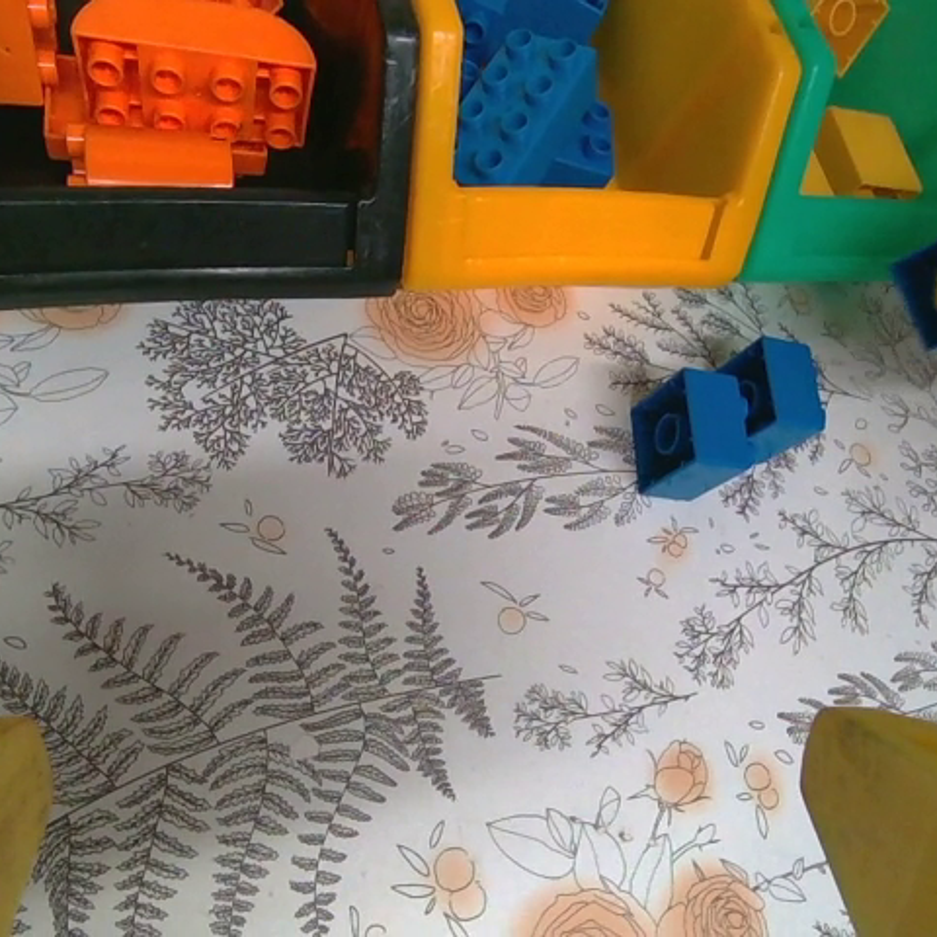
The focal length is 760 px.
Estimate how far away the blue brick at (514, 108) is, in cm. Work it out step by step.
Actual span ≈ 3.4 cm
Endpoints: (475, 84), (564, 140)
Span in pixels = sqrt((564 - 475)^2 + (140 - 84)^2) = 105 px
Depth = focal length * actual span / span in pixels = 760 * 3.4 / 105 = 24.6 cm
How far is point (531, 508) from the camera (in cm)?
23.5
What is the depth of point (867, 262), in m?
0.272
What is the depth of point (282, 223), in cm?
19.8
